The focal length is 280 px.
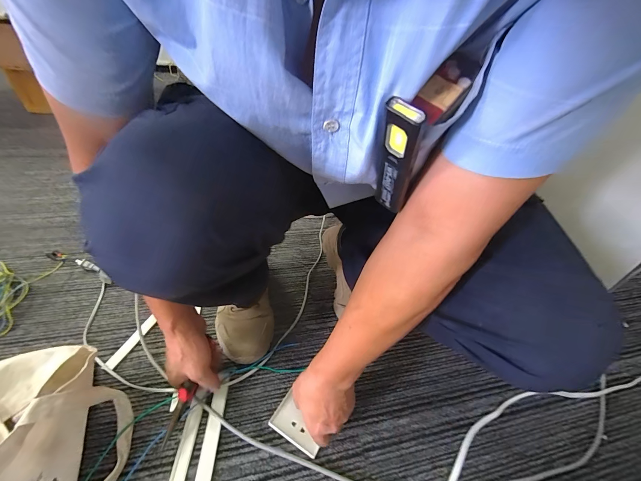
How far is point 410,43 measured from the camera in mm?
152

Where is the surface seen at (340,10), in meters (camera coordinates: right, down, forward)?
(0.012, -0.130, 0.156)

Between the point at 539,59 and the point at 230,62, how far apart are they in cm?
17.2

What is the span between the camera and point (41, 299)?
0.59 meters

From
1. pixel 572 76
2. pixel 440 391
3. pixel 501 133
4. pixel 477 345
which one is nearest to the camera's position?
pixel 572 76

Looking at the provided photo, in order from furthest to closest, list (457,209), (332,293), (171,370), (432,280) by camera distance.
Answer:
(332,293)
(171,370)
(432,280)
(457,209)

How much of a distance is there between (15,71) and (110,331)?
1.74 meters

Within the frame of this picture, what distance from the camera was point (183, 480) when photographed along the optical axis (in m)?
0.39

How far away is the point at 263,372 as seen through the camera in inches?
20.21

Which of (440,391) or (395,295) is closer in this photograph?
(395,295)

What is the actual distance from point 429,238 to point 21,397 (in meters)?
0.53

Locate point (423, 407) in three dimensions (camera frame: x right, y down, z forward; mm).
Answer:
(184, 297, 492)

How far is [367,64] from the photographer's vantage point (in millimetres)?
173

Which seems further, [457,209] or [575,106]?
[457,209]

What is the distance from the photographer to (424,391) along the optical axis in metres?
0.51

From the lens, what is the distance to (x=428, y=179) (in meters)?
0.21

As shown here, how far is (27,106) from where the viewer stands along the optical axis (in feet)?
4.71

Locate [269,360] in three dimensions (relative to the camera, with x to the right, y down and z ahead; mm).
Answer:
(-97, 231, 530)

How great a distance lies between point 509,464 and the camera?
1.425ft

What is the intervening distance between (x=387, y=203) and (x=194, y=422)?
1.499 ft

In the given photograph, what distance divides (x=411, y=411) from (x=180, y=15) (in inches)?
23.44

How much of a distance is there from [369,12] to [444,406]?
0.58 meters

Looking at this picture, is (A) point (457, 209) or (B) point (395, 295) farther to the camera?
(B) point (395, 295)
